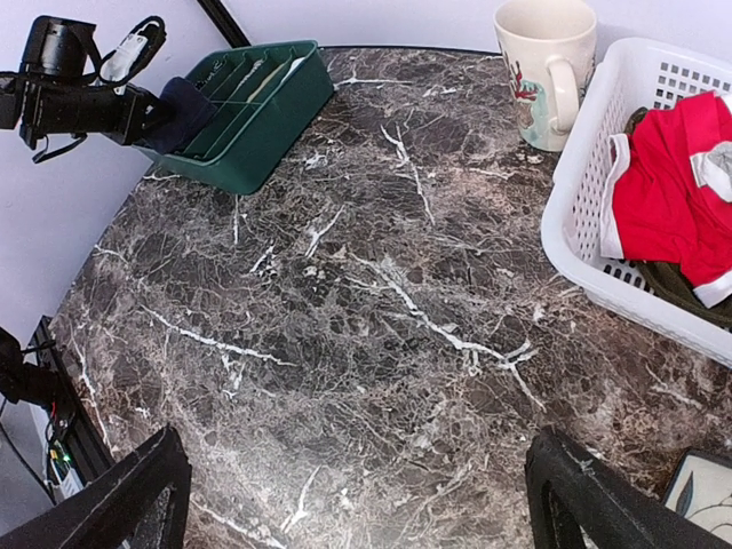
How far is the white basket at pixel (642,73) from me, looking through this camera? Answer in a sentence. Its depth is about 25.6 cm.
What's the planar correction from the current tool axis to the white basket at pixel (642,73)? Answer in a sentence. Go 25.8 cm to the right and 14.1 cm up.
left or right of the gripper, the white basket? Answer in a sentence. It's right for the white basket.
